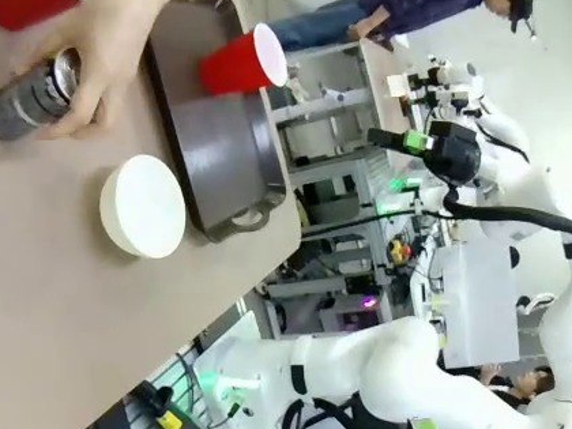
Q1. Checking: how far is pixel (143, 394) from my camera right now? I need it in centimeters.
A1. 70.3cm.

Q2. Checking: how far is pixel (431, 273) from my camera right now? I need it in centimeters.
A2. 259.2cm.

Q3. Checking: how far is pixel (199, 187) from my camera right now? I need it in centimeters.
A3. 73.8cm.

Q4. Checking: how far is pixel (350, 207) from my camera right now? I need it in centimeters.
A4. 284.1cm.

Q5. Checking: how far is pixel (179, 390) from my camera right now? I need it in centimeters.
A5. 79.9cm.

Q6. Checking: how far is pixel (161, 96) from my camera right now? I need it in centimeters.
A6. 68.3cm.

